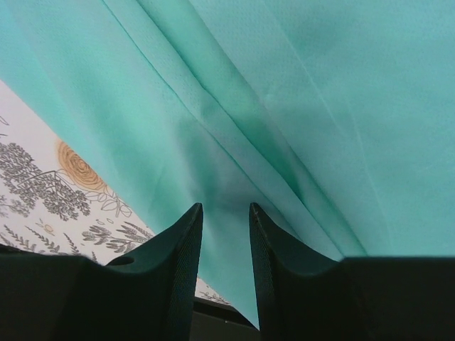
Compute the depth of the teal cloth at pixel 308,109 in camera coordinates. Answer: 11.8 cm.
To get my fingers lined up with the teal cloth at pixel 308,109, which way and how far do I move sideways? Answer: 3.6 cm right.
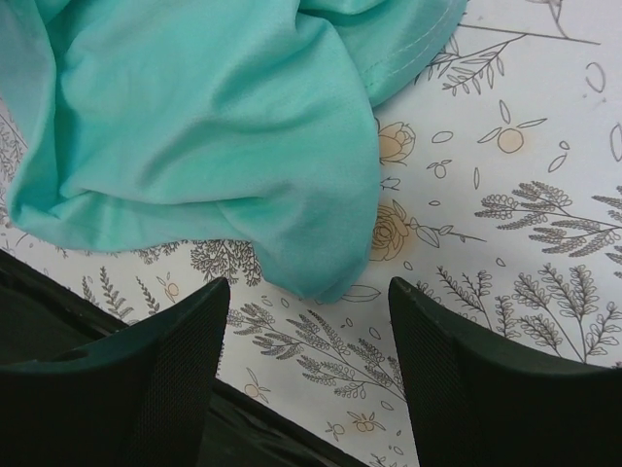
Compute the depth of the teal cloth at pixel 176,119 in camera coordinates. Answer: 14.3 cm.
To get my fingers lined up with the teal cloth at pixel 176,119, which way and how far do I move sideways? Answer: 5.0 cm left.
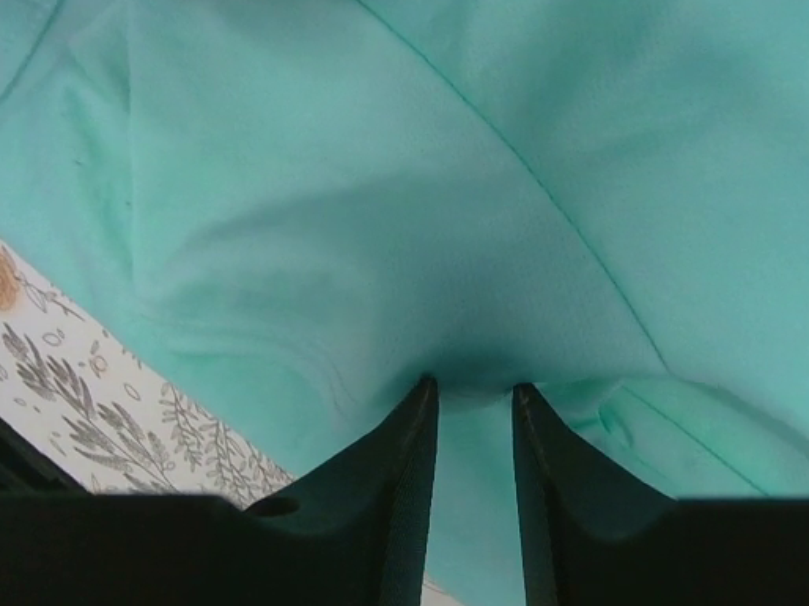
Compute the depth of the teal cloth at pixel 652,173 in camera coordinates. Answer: 14.1 cm.
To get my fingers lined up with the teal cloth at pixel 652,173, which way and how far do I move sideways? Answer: 4.1 cm right.
